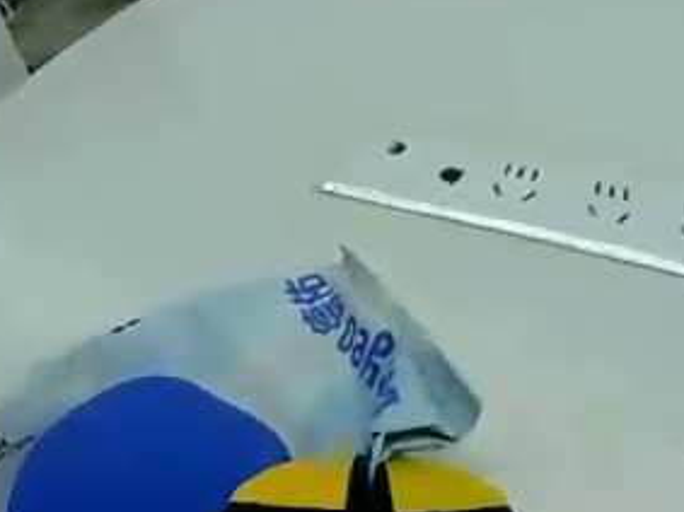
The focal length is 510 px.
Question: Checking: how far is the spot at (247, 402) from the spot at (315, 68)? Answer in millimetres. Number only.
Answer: 256

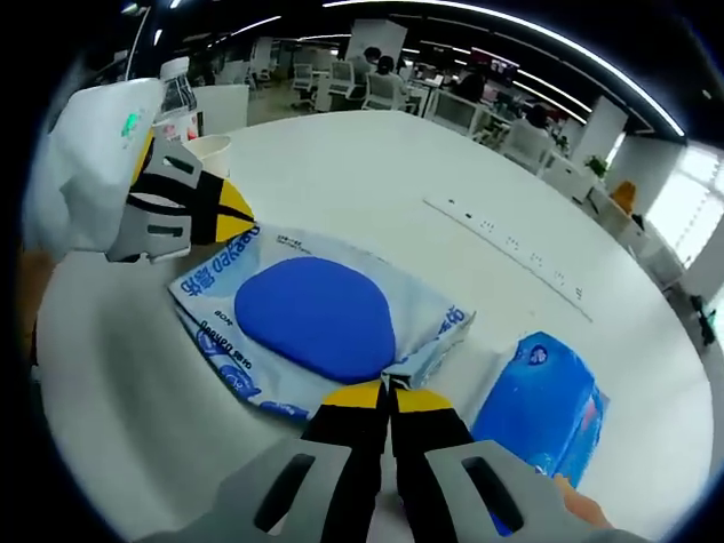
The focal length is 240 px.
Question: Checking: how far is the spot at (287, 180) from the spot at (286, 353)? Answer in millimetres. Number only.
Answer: 245

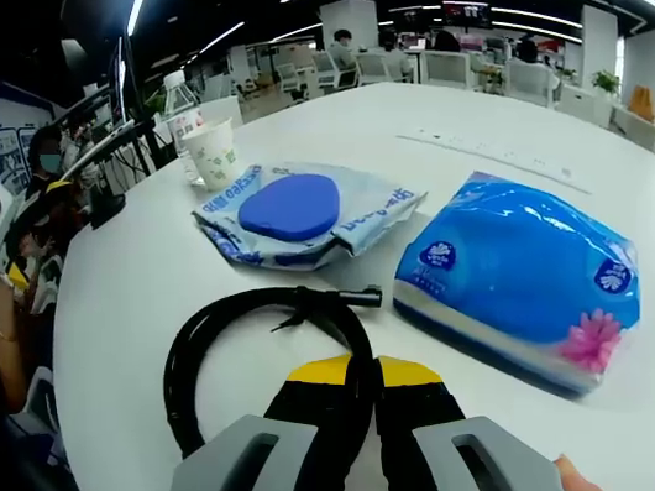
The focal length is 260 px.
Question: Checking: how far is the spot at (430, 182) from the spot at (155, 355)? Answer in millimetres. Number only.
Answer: 302

